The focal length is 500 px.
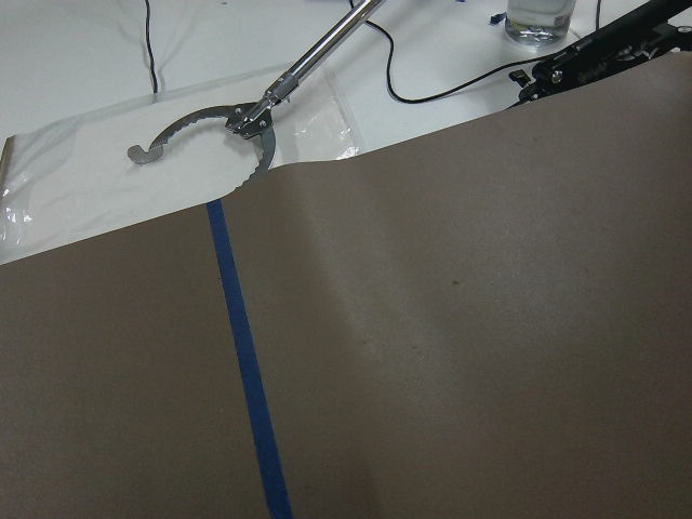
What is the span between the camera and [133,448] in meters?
0.25

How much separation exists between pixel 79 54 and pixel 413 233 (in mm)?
581

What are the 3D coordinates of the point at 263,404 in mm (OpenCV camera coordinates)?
(-42, 72, 255)

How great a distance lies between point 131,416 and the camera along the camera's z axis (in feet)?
0.85

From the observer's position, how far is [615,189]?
0.30 m

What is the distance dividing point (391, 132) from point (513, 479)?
369 mm

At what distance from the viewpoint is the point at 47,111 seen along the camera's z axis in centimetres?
59.0

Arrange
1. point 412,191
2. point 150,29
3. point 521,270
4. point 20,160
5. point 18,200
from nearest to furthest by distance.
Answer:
point 521,270 < point 412,191 < point 18,200 < point 20,160 < point 150,29

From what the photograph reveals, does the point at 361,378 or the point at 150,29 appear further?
the point at 150,29

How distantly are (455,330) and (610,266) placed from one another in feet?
0.31

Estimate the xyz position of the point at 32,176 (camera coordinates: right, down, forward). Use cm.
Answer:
(-33.1, -9.0, 53.0)

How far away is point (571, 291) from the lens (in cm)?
26.9

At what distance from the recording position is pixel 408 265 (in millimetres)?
291

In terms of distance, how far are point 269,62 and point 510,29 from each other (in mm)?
279

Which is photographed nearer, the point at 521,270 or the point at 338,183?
the point at 521,270

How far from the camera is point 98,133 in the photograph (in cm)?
55.8

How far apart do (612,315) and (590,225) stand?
0.194 feet

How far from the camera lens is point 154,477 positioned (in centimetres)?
24.2

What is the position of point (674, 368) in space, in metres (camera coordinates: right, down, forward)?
(0.156, 0.051, 0.239)

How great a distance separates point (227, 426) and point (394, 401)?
8.4 centimetres

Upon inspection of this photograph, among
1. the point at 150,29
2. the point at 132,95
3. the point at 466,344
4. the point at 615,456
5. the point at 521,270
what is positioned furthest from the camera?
the point at 150,29

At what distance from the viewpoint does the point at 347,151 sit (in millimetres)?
502

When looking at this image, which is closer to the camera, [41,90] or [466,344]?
[466,344]
